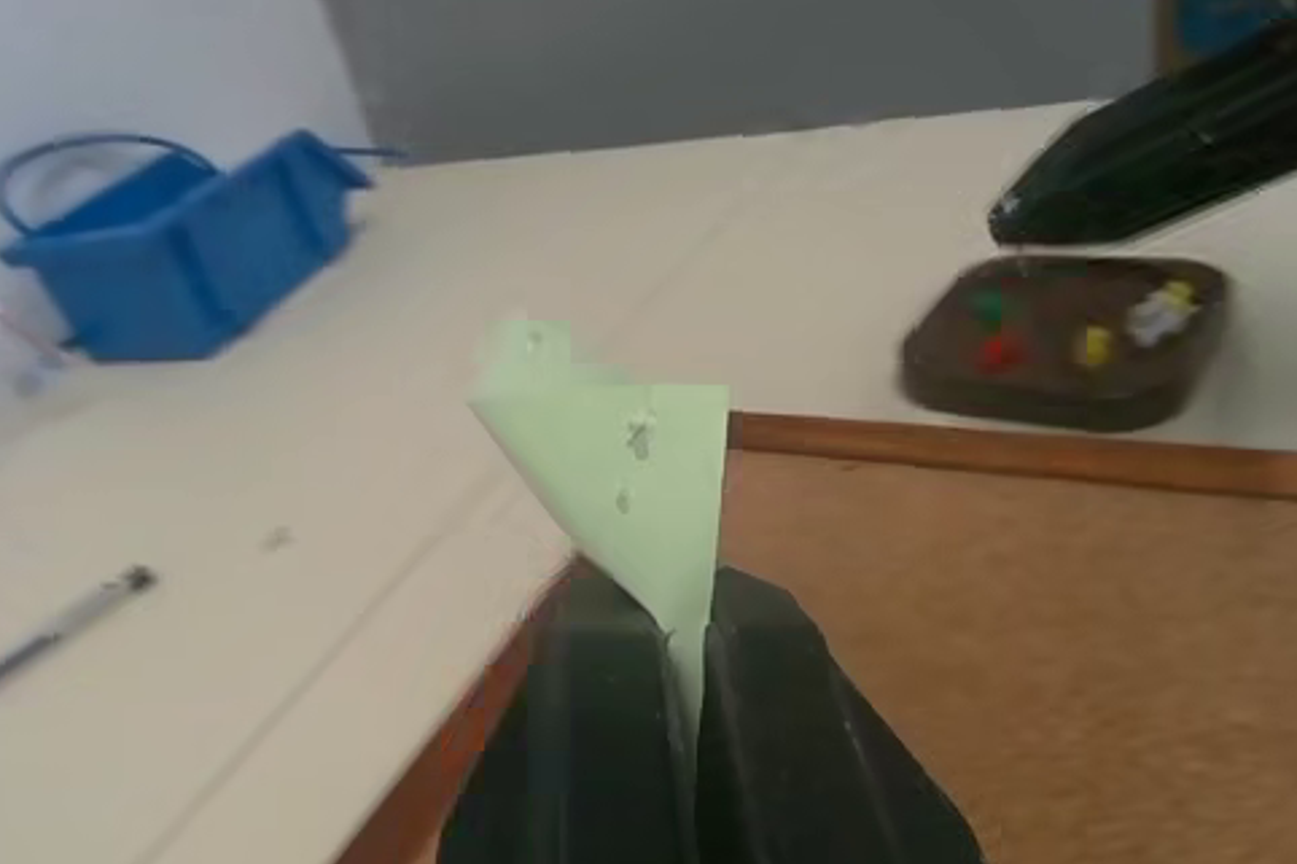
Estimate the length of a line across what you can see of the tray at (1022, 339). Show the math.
Actual size ≈ 9.3 cm
Endpoints: (909, 333), (1210, 349)
Size in the image = sqrt((1210 - 909)^2 + (349 - 333)^2) = 301 px
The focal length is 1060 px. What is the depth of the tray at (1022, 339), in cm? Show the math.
Distance from the camera = focal length * actual size / size in the image = 1060 * 9.3 / 301 = 32.8 cm
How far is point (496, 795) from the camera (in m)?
0.066
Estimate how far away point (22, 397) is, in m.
0.644
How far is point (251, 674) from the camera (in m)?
0.354
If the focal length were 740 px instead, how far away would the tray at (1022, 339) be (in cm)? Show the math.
Distance from the camera = focal length * actual size / size in the image = 740 * 9.3 / 301 = 22.9 cm
